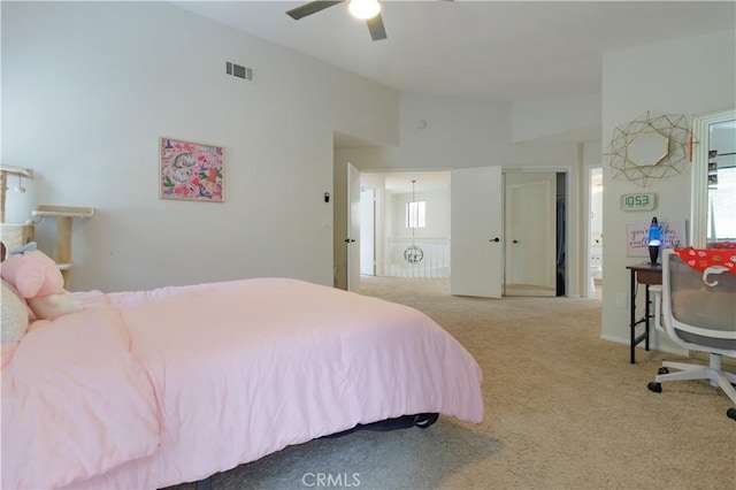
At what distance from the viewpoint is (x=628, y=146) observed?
3.14m

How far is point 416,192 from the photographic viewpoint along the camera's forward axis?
10008 millimetres

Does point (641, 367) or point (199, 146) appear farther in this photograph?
point (199, 146)

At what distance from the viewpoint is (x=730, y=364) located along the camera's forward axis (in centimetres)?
268

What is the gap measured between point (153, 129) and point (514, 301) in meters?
4.61

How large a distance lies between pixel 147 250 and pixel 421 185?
23.0 feet

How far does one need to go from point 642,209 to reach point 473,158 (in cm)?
258

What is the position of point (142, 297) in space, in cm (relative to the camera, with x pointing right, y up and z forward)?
(-113, -26, 186)

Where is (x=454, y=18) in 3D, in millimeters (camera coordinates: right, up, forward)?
(712, 1854, 3043)

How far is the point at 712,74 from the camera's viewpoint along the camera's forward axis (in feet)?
9.19

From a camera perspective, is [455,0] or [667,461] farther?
[455,0]

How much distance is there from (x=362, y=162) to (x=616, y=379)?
394cm

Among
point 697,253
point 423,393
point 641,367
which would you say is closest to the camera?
point 423,393

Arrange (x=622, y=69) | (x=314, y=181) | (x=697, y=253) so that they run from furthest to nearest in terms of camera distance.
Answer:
(x=314, y=181) → (x=622, y=69) → (x=697, y=253)

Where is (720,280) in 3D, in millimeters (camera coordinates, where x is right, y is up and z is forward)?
(1830, -182, 1926)

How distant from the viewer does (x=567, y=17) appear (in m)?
2.92

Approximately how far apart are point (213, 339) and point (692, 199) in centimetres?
351

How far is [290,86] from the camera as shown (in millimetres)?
3838

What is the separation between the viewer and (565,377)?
2371 mm

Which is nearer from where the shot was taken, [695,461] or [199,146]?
[695,461]

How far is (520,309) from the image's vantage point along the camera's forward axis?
452cm

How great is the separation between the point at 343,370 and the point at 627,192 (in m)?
3.10

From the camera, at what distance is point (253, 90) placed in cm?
357
